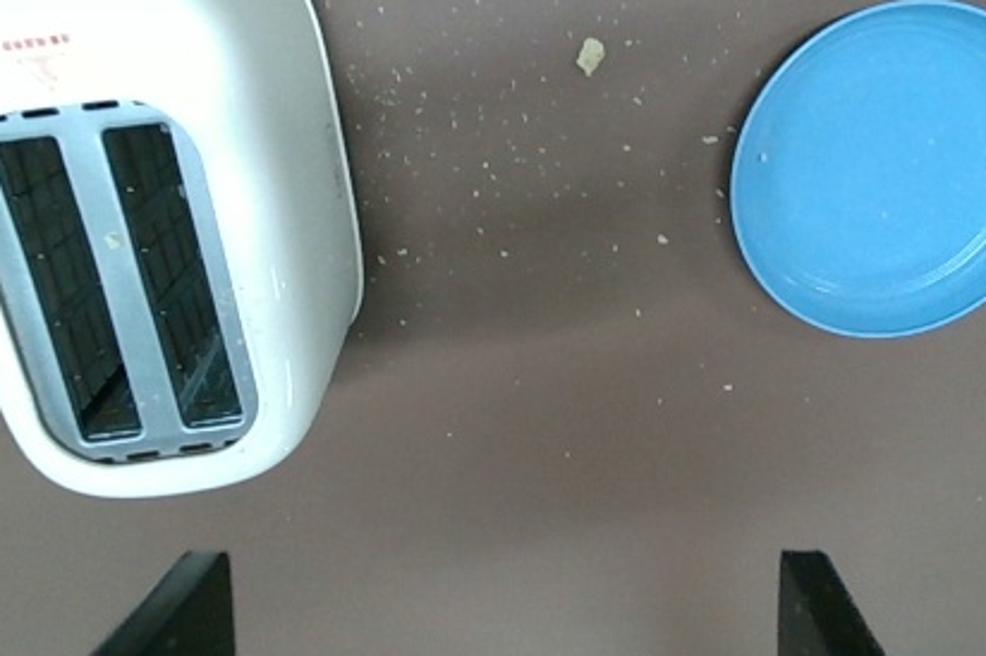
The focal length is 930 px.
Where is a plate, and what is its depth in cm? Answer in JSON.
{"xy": [903, 152], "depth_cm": 53.5}
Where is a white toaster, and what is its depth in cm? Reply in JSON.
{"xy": [120, 125], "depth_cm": 34.1}
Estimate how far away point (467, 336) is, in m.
0.555
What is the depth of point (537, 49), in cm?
50.2
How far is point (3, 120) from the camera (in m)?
0.335
